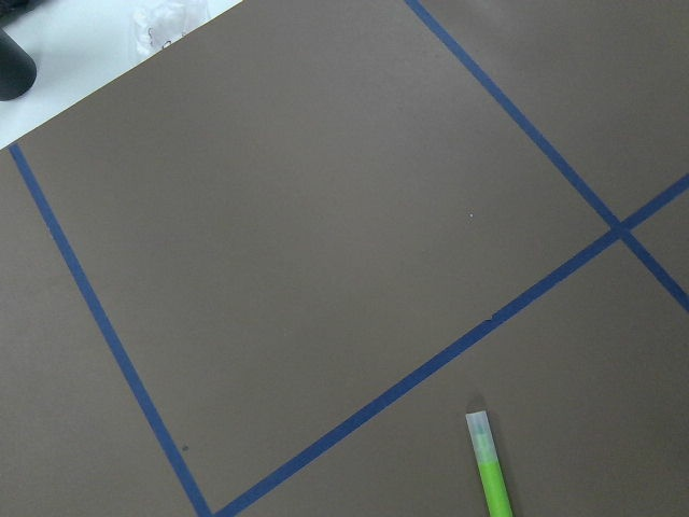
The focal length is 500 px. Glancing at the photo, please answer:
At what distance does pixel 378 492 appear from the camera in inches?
14.91

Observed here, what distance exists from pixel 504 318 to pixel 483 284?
0.103ft

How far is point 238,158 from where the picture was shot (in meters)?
0.462

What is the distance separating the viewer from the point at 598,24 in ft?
1.543

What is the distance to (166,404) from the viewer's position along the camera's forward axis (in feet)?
1.341

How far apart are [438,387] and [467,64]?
0.297 meters

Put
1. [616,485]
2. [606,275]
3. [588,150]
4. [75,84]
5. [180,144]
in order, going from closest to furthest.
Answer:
[616,485]
[606,275]
[588,150]
[180,144]
[75,84]

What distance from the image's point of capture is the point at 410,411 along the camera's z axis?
1.287 ft

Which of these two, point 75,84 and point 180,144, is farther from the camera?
point 75,84

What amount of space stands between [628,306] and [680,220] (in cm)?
9.0

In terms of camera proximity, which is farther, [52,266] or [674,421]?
[52,266]

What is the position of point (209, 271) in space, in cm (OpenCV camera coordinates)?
(-11.8, 1.0, 43.6)

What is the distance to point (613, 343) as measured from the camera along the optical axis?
394 mm

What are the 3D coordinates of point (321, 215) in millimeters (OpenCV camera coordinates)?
(-21, -39, 441)

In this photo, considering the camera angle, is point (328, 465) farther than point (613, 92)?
No

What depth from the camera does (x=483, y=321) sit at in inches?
15.99

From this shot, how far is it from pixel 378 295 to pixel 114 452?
0.248 m

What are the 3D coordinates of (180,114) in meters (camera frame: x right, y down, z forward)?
(-0.158, -0.140, 0.479)

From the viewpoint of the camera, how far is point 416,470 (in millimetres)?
381

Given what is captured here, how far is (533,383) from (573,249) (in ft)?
0.384

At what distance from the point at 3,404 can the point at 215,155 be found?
0.917 feet

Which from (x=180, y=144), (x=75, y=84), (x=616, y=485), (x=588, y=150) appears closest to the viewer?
(x=616, y=485)

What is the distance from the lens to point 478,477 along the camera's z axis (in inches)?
14.81
